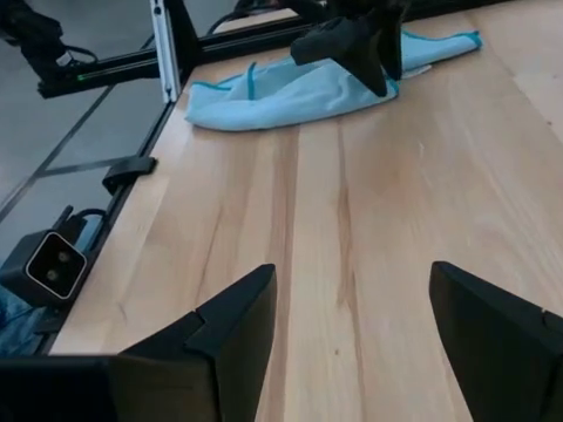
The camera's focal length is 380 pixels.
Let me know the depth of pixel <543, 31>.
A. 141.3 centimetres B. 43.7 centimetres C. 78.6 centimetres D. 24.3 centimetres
B
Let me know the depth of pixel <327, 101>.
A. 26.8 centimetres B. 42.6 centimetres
B
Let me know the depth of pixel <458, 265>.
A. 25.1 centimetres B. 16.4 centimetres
A
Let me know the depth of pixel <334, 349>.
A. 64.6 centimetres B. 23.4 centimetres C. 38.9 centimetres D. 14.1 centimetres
B
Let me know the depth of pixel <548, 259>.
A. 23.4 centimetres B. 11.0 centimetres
A
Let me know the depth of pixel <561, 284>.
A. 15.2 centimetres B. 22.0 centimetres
B
